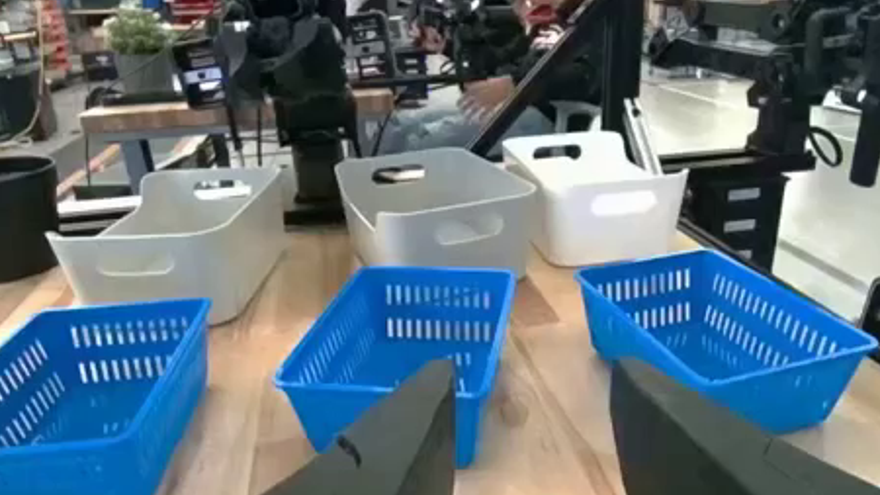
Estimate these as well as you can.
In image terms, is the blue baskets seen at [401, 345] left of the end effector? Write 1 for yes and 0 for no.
1
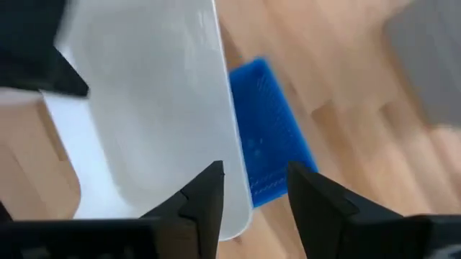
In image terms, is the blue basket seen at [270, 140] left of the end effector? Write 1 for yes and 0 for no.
0
